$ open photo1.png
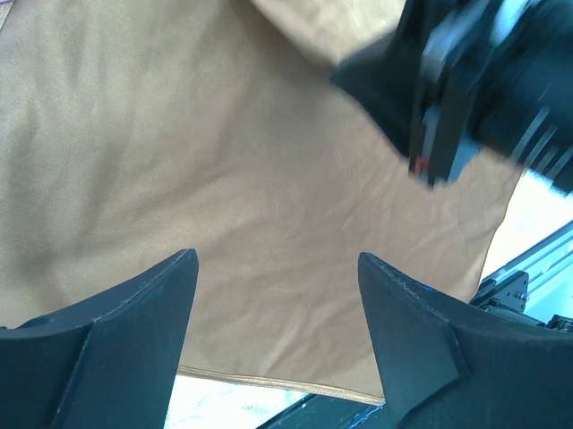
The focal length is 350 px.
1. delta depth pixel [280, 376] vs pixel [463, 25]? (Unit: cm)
Close to 19.6 cm.
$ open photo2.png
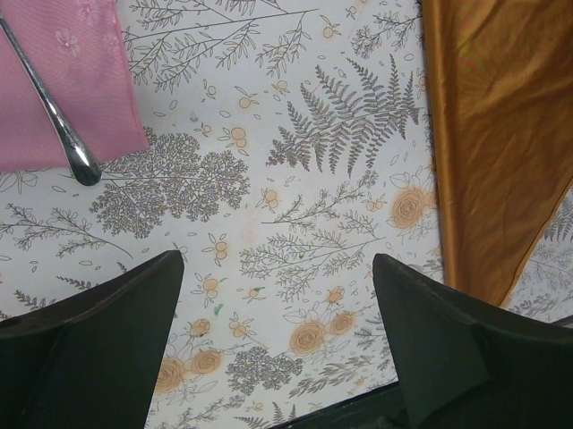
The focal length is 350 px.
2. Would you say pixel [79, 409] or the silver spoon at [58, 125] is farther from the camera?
The silver spoon at [58, 125], I'd say.
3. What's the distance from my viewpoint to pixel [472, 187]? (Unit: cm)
38.6 cm from the camera.
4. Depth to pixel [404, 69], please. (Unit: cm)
That's 31.2 cm.
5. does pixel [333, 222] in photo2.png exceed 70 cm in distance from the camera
No.
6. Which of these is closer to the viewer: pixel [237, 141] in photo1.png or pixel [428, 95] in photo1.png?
Pixel [428, 95] in photo1.png is closer.
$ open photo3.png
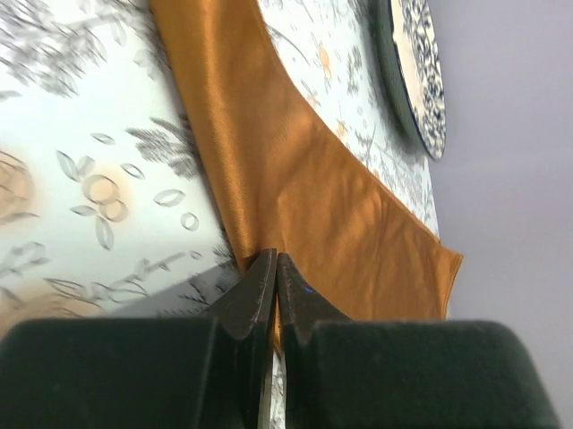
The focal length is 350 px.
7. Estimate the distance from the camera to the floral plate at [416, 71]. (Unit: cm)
That's 40.8 cm.
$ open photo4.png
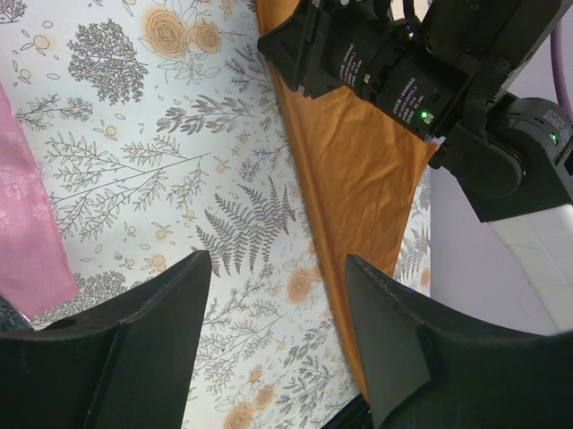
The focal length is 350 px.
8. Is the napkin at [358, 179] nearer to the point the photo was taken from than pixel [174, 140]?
No.
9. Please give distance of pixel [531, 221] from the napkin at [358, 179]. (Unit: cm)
Straight line: 28.7 cm.
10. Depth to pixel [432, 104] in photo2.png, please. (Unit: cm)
Close to 33.3 cm.
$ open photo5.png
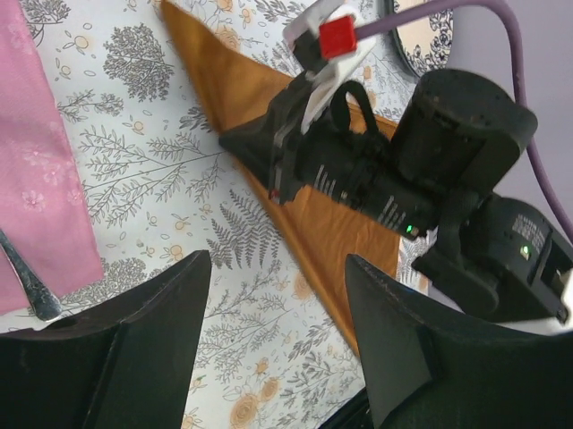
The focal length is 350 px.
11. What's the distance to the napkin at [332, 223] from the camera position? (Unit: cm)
The camera is 49.2 cm from the napkin at [332, 223].
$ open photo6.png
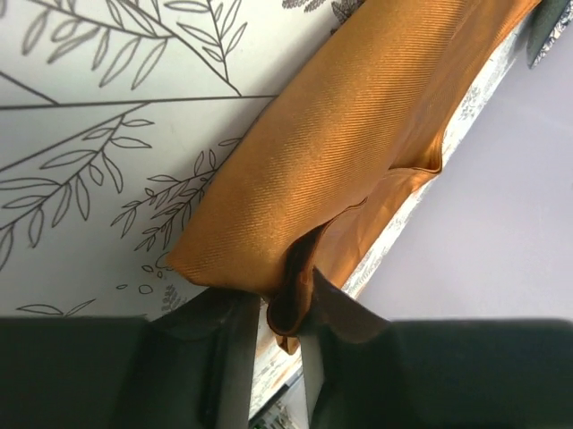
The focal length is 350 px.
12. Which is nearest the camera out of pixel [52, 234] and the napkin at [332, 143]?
Going with pixel [52, 234].
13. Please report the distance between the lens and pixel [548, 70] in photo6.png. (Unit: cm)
Maybe 46.4 cm.
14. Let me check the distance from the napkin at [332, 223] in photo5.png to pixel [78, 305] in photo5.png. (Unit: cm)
About 32.2 cm.
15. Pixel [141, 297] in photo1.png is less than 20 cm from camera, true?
Yes.
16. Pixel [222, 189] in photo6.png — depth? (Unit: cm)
About 9.4 cm.
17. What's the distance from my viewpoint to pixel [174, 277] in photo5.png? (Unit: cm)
Approximately 11.0 cm.
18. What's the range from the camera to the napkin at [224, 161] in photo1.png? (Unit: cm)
It's roughly 22.6 cm from the lens.
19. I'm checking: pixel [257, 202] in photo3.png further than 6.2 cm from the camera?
Yes.
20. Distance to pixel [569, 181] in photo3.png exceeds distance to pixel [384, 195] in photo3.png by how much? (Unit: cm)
I'd say 13.2 cm.
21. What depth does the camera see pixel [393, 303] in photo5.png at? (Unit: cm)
That's 9.0 cm.
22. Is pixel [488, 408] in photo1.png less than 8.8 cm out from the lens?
Yes.
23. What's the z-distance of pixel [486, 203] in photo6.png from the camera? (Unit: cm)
It's roughly 52.7 cm from the lens.
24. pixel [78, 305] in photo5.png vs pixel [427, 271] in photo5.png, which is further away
I'd go with pixel [78, 305] in photo5.png.
